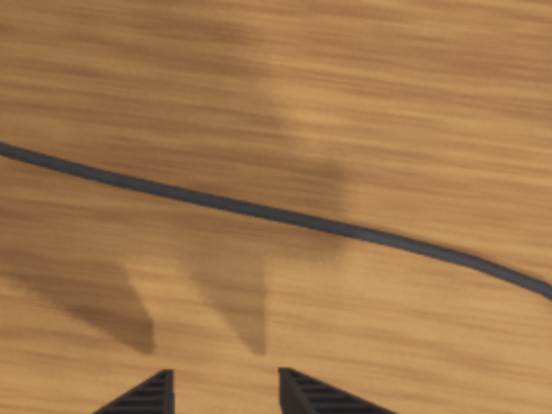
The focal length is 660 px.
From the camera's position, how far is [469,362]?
7.28 inches

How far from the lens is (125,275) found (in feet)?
0.56

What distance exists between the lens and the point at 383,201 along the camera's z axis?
0.573 feet

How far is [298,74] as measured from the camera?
166 mm

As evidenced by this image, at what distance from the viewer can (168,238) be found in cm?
17.0

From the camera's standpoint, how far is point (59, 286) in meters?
0.17

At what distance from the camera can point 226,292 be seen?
0.17 m
